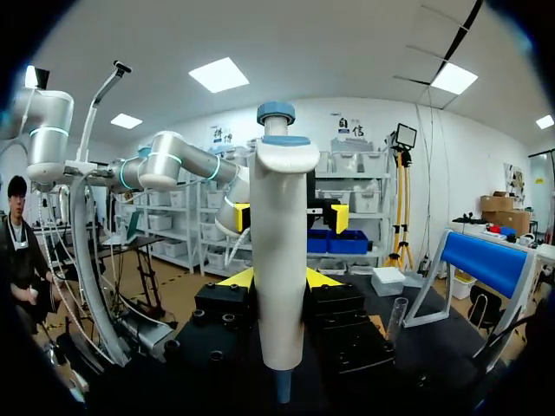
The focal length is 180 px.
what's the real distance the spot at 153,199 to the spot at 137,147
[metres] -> Around 2.16 m
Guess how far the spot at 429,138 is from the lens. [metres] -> Around 1.96 m
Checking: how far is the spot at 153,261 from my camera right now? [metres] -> Around 2.49 m
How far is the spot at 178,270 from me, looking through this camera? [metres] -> Around 2.31 m
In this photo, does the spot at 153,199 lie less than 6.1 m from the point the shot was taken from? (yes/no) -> Yes
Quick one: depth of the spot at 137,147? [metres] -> Around 3.43 m
